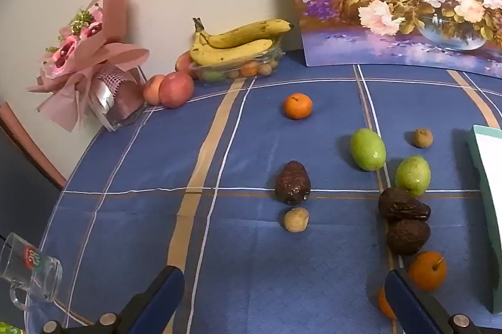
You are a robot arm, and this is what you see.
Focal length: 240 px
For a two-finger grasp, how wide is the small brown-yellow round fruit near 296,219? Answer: 2.3cm
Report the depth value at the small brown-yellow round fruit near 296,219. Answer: 22.6cm
